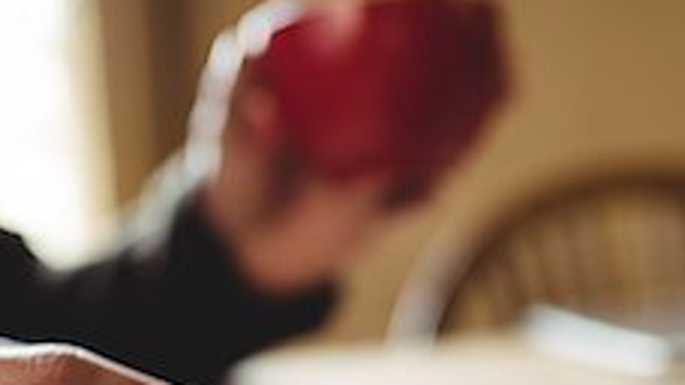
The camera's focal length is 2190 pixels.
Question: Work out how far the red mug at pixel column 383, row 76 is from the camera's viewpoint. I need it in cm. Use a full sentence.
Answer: In this image, the depth of the red mug at pixel column 383, row 76 is roughly 86.7 centimeters.

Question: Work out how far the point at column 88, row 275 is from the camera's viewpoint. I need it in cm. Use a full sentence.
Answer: In this image, the depth of the point at column 88, row 275 is roughly 92.2 centimeters.

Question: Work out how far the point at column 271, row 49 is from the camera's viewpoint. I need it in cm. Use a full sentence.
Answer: In this image, the depth of the point at column 271, row 49 is roughly 88.7 centimeters.

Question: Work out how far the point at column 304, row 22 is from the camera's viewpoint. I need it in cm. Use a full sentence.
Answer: In this image, the depth of the point at column 304, row 22 is roughly 87.9 centimeters.

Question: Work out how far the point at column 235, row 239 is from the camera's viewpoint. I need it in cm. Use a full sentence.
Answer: In this image, the depth of the point at column 235, row 239 is roughly 93.6 centimeters.

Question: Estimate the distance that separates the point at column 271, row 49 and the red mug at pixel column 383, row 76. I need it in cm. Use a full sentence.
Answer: Between the point at column 271, row 49 and the red mug at pixel column 383, row 76, the distance is 5.1 centimeters.

